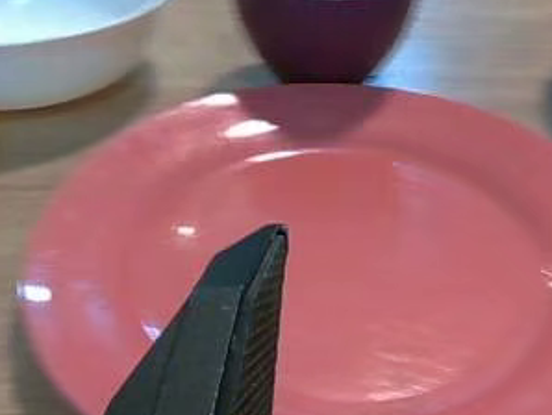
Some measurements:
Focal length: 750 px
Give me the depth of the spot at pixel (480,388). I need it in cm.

21.7

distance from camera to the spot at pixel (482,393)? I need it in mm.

212

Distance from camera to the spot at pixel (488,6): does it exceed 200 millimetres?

Yes.

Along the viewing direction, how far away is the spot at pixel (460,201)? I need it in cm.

28.5

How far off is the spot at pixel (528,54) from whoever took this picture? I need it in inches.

15.9

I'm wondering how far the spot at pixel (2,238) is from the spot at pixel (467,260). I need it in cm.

16.4

